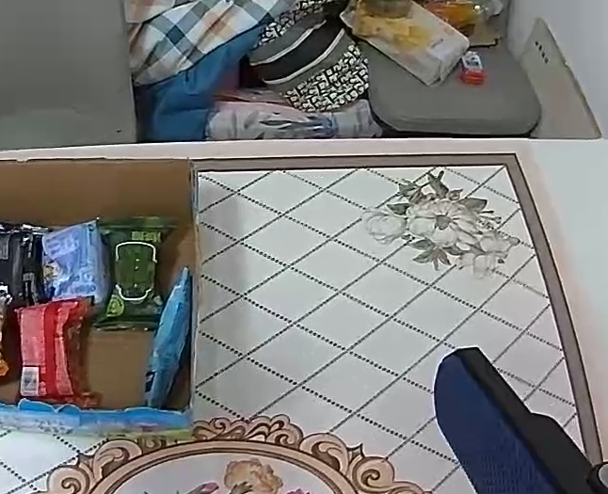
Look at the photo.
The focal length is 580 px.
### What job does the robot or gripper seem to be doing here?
Sorting or packing small packets

### If you stretched a string from the green wipes pack at <134, 267> straight to the red packet at <52, 347>, how long would it be?
around 110 millimeters

### For this image, determine the depth of the red packet at <52, 347>.
around 491 millimeters

### Find the depth of the patterned table at <386, 319>.
around 606 millimeters

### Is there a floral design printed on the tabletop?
Yes, there are flowers printed on the tabletop.

### Between the green wipes pack at <134, 267> and the point at <431, 285>, which is nearer the lens?
the green wipes pack at <134, 267>

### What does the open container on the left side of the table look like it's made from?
It looks like it is made of cardboard.

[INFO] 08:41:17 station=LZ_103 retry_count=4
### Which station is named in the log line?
The station named in the log line is LZ_103.

